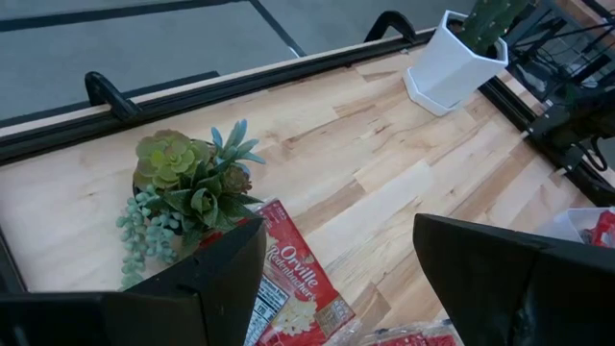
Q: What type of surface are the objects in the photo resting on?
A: A light wooden tabletop
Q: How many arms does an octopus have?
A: Eight arms
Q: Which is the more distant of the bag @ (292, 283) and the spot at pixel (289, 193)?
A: Farther: the spot at pixel (289, 193)
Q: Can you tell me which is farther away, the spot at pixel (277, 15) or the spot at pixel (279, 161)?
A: The more distant is the spot at pixel (277, 15).
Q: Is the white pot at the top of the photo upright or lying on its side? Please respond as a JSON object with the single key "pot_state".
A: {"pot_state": "upright"}
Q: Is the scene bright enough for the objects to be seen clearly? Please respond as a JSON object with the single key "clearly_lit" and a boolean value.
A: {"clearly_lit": true}
